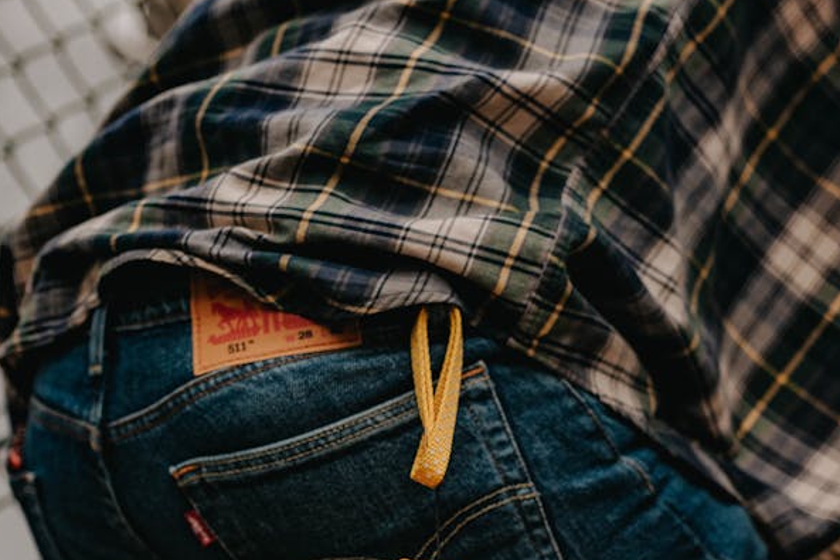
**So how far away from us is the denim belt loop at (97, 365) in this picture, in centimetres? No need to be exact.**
70 cm

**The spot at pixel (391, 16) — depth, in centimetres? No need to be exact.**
70 cm

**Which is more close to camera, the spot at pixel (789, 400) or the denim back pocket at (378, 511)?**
the denim back pocket at (378, 511)

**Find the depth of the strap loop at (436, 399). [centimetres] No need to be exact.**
64 cm

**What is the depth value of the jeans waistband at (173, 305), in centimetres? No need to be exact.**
69 cm

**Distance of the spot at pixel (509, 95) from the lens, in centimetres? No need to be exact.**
67 cm

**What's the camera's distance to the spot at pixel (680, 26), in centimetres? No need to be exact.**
71 cm

